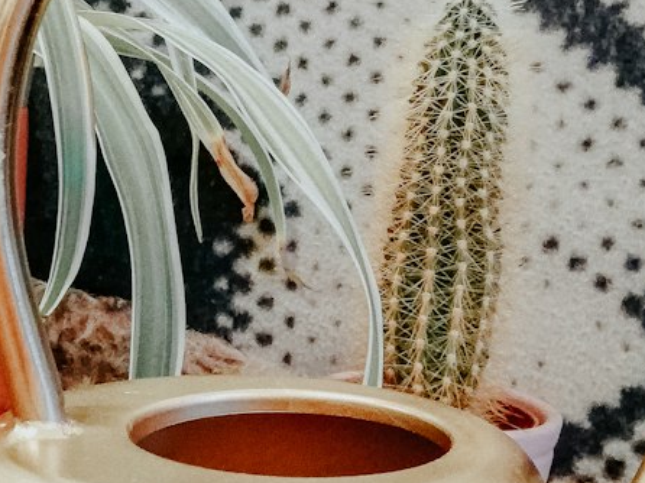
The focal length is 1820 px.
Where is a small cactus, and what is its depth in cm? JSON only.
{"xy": [450, 190], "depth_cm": 61.2}
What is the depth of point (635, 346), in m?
0.626
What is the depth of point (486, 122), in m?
0.615
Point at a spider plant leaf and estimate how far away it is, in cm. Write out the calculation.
Location: (287, 154)
Opposite edges: (127, 19), (382, 357)
Span in pixels = √((382 - 127)² + (357 - 19)²) = 423 px
Actual span ≈ 13.3 cm
Distance = focal length · actual span / span in pixels = 1820 · 13.3 / 423 = 57.2 cm
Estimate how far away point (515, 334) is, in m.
0.640
